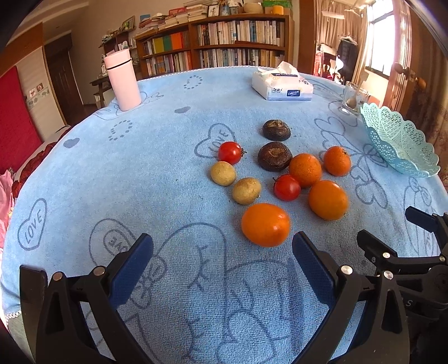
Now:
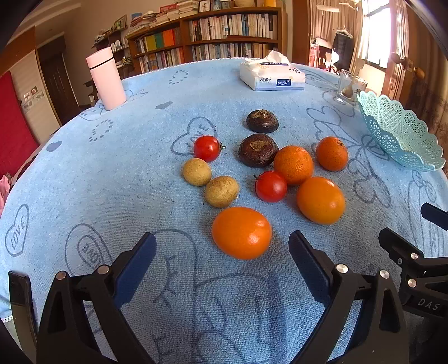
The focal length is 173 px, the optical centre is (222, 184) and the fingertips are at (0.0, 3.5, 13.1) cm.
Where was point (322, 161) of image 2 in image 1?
[329, 167]
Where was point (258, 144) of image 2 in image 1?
[276, 151]
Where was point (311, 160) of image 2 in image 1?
[320, 166]
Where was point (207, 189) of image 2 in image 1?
[234, 188]
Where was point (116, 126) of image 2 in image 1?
[136, 127]
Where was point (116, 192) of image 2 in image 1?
[144, 189]
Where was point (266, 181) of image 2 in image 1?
[284, 183]
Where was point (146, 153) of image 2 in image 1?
[170, 155]
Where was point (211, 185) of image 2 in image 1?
[238, 185]
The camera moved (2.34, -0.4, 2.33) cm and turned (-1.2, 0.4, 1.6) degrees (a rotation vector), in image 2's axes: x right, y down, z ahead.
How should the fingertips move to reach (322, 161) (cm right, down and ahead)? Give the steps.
In image 1: (329, 167)
Lens distortion: too large to triangulate
Depth ≈ 16.3 cm
Right of the camera ≈ 10.9 cm
Down from the camera ≈ -2.5 cm
From the fingertips = (right, down, depth) - fingertips = (10.9, -2.5, 16.3) - (0.0, 3.5, 13.1) = (10.9, -6.0, 3.2) cm
If I closed now, would that point be between the fingertips? no
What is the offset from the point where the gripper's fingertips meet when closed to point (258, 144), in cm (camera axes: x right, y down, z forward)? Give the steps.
In image 1: (276, 151)
Lens distortion: too large to triangulate
Depth ≈ 17.0 cm
Right of the camera ≈ 3.7 cm
Down from the camera ≈ -4.1 cm
From the fingertips = (right, down, depth) - fingertips = (3.7, -4.1, 17.0) - (0.0, 3.5, 13.1) = (3.7, -7.6, 3.9) cm
If I closed now, would that point be between the fingertips? no
